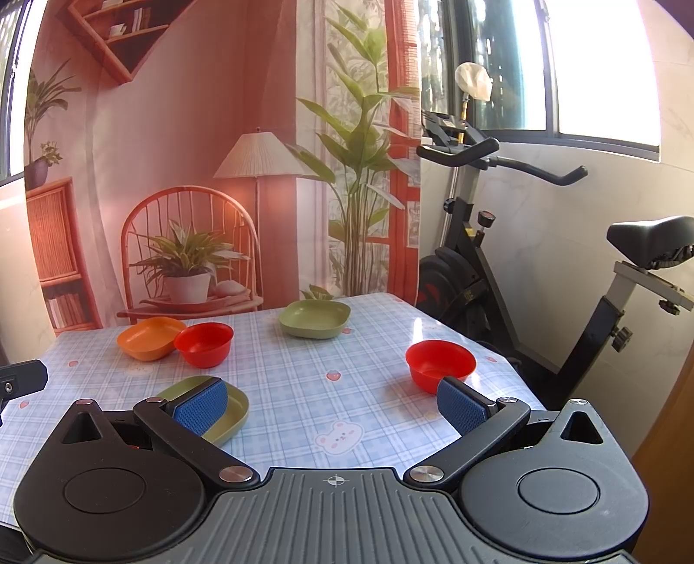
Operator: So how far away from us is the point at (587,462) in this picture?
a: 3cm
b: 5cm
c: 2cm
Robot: b
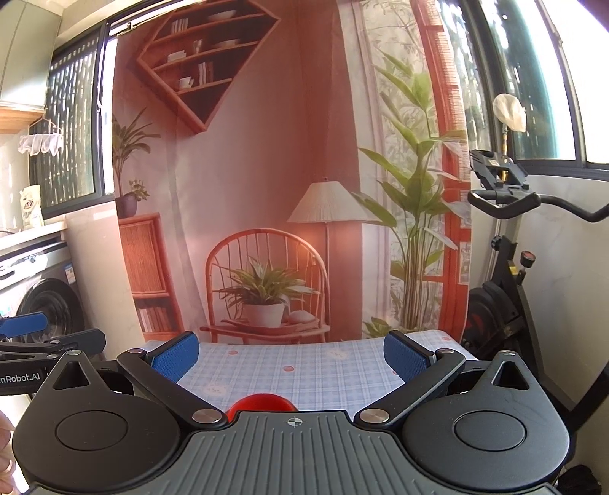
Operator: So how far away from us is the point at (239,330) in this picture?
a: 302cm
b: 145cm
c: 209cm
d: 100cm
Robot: d
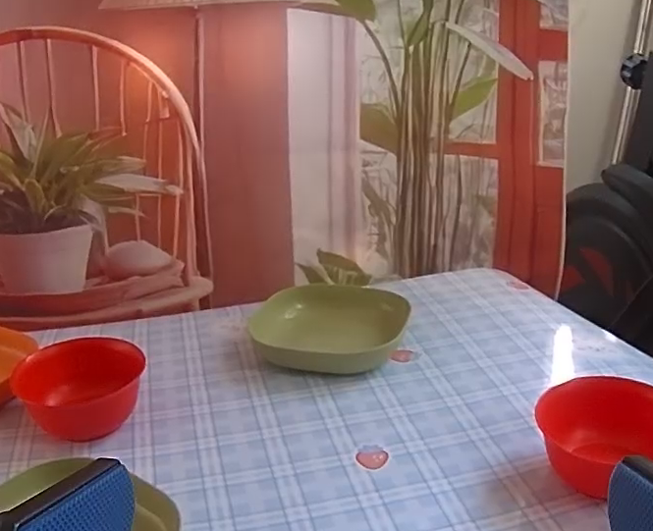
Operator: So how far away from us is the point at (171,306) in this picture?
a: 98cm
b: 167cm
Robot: a
